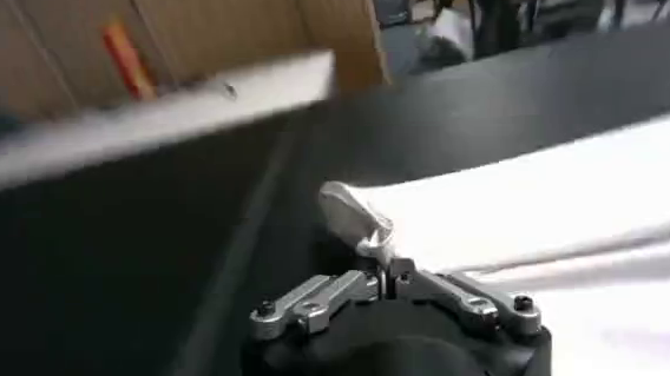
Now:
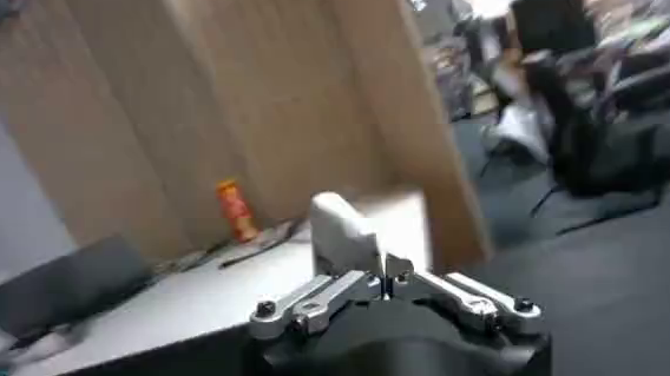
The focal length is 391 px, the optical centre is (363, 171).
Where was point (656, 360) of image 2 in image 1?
[503, 134]
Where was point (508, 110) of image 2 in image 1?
[445, 12]
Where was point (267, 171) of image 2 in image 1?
[166, 22]
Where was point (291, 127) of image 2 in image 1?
out of view
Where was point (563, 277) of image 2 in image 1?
[443, 91]
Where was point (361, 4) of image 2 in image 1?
out of view
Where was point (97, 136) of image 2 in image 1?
out of view
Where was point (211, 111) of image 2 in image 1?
out of view
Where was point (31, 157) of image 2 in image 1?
out of view
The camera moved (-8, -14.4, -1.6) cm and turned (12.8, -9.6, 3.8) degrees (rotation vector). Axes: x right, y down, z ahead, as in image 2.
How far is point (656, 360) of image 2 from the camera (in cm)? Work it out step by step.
Same point in image 1: (503, 134)
Lens distortion: small
Corrected for the turn = (503, 134) rotated by (-12.8, 9.6, -3.8) degrees = (583, 210)
Disparity in y = 210 − 360 = -150 px
Pixels from centre = 210 − 171 = 39 px
Depth = (focal length × move down − pixels from centre × move ahead) / disparity = (391 × (-14.4) − 39 × (-1.6)) / (-150) = (-5630.4 − (-62.4)) / (-150) = -5568 / (-150) = 37.1 cm
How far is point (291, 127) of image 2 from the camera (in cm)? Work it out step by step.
Same point in image 1: out of view, so can't triangulate
Estimated depth ≈ 138.5 cm
